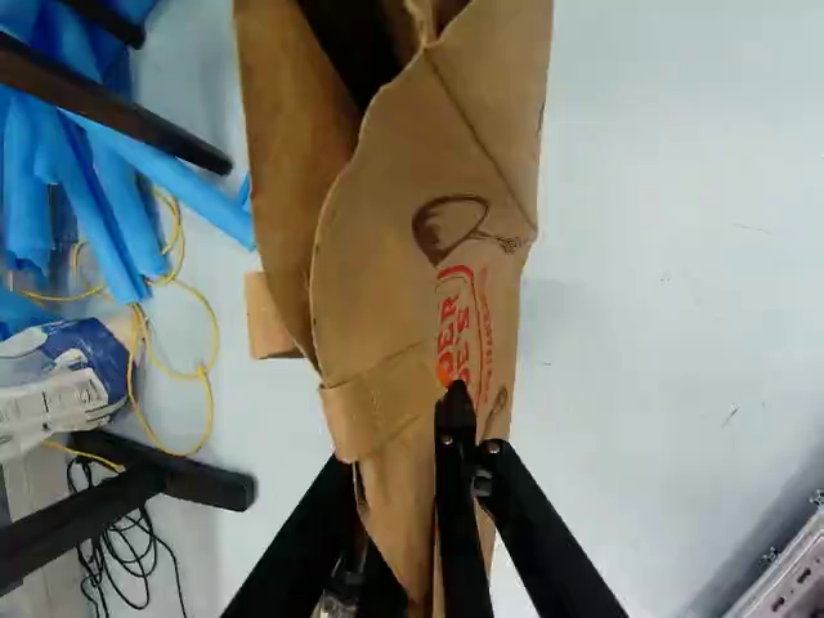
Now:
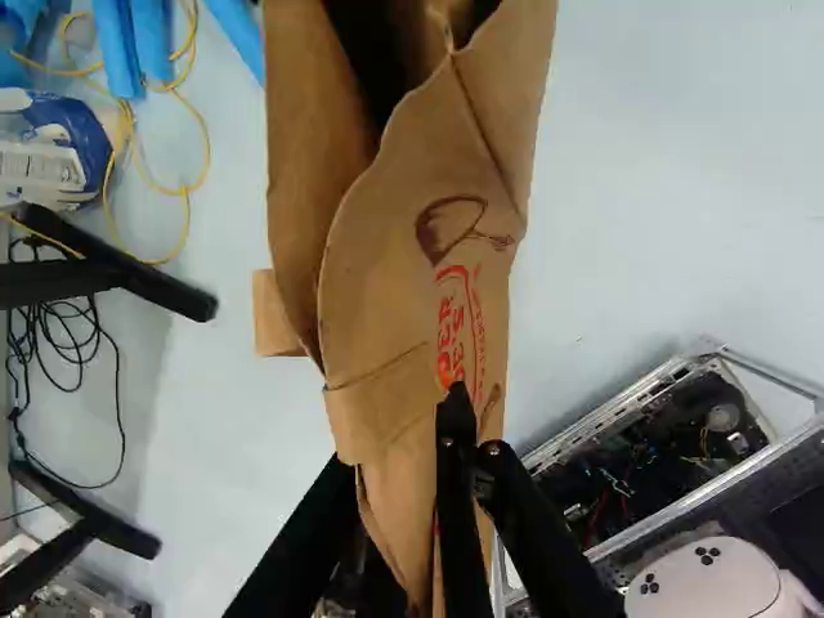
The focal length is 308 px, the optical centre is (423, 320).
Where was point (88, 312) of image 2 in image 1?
[140, 521]
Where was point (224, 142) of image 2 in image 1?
[227, 311]
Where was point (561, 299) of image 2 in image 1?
[681, 362]
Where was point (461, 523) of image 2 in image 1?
on the gripper
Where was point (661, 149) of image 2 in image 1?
[731, 130]
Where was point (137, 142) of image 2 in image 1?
[152, 338]
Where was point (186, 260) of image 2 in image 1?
[217, 444]
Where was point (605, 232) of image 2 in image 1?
[704, 255]
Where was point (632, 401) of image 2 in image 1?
out of view
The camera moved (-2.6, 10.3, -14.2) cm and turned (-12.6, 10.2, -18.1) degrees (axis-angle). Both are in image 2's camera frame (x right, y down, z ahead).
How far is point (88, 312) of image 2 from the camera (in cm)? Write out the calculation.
Same point in image 1: (140, 521)
Lens distortion: too large to triangulate
Depth by eye ~ 80.5 cm
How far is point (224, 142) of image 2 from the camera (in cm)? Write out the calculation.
Same point in image 1: (227, 311)
Lens distortion: small
Without the rotation = (227, 311) rotated by (12.6, -10.2, 18.1) degrees = (152, 151)
Parallax in x = 152 - 224 = -72 px
Pixels from centre = 152 - 423 = -271 px
Depth = (focal length * move right - pixels from centre * move ahead) / parallax = (308 * (-2.6) - (-271) * (-14.2)) / (-72) = (-800.8 - 3848.2) / (-72) = -4649 / (-72) = 64.6 cm
